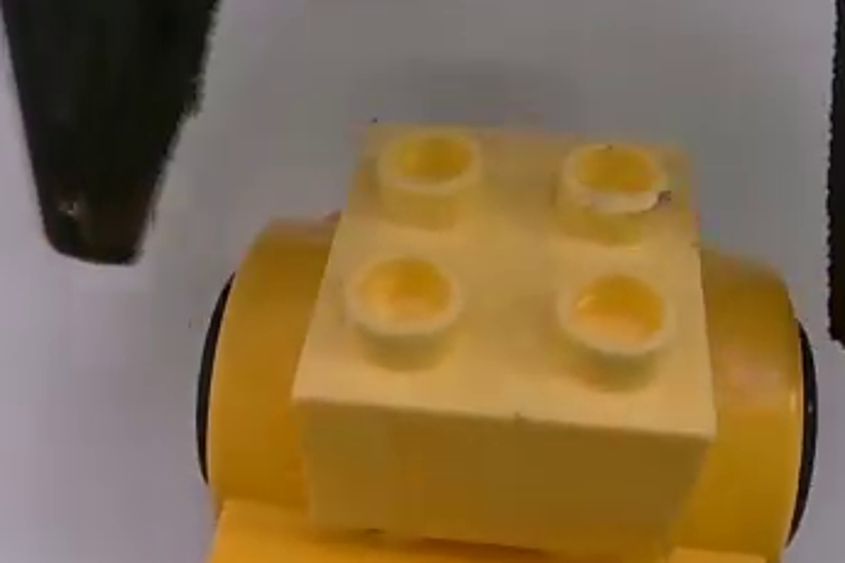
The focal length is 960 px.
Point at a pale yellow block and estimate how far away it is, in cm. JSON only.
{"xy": [500, 346], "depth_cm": 7.5}
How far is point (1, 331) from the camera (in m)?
0.127
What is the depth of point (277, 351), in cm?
8.9
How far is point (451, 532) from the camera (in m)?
0.081
